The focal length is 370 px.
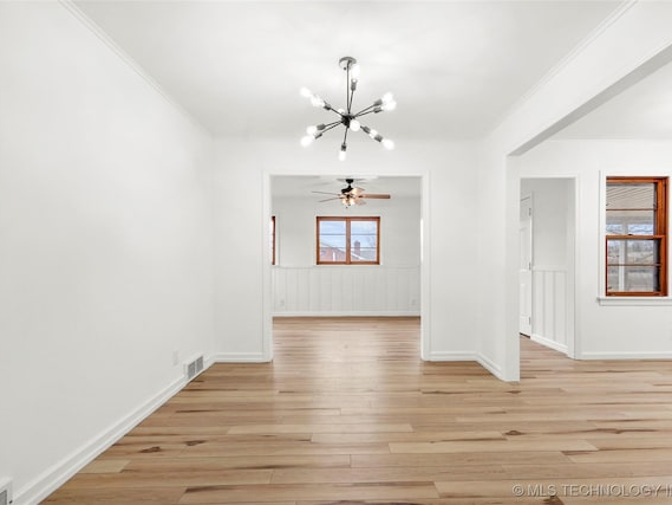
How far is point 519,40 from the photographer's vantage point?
227cm

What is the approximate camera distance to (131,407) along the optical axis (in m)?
2.61

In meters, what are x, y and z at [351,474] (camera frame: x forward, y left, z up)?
(1.99, -0.09, -1.20)

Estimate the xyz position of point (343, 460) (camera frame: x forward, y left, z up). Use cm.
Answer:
(213, -4, -120)

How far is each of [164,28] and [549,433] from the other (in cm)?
354

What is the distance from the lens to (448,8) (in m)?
1.99

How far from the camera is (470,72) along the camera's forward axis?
8.79 ft

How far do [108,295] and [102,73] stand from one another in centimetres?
135

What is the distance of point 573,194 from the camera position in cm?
434

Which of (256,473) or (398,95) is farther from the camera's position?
(398,95)

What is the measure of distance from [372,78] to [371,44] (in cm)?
44

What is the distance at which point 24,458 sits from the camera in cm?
175

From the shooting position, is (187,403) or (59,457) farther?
(187,403)

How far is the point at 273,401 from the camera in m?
3.06

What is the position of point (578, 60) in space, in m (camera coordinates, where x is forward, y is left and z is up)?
(2.35, -1.59, 1.25)

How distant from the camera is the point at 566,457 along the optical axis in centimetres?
212

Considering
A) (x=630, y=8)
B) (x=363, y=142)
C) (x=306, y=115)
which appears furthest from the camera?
(x=363, y=142)

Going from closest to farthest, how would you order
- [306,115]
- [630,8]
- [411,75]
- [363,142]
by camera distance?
1. [630,8]
2. [411,75]
3. [306,115]
4. [363,142]

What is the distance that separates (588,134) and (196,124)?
4.25 metres

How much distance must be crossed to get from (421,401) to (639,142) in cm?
407

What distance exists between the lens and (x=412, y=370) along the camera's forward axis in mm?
3860

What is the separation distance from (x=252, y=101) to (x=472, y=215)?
2669 mm

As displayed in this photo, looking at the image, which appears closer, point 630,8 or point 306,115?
point 630,8
